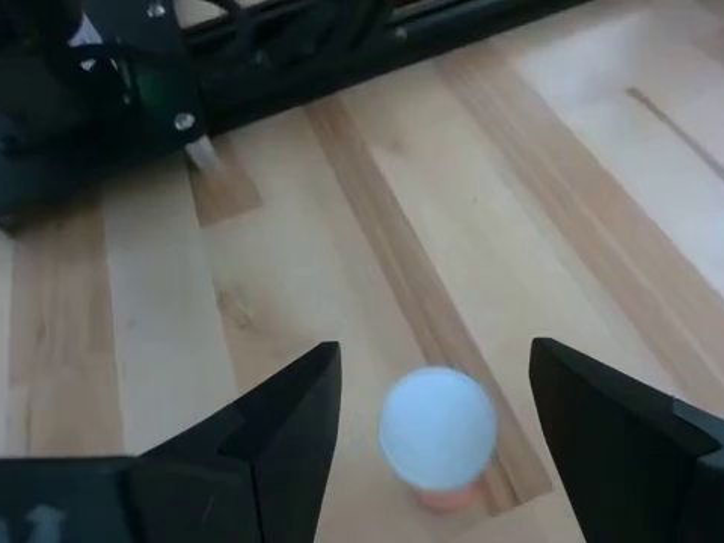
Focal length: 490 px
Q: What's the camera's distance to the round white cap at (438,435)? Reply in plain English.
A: It's roughly 4.1 inches from the lens.
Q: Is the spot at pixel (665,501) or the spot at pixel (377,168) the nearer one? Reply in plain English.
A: The spot at pixel (665,501).
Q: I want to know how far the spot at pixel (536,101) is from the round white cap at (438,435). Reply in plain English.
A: About 7.6 inches, straight-line.
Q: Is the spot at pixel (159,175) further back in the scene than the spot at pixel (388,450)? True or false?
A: True.
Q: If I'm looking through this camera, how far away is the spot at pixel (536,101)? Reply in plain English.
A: 9.4 inches or so.
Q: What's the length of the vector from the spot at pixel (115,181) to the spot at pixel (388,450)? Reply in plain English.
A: That's roughly 8.6 inches.
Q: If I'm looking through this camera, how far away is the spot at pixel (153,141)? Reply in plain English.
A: It's about 9.1 inches away.
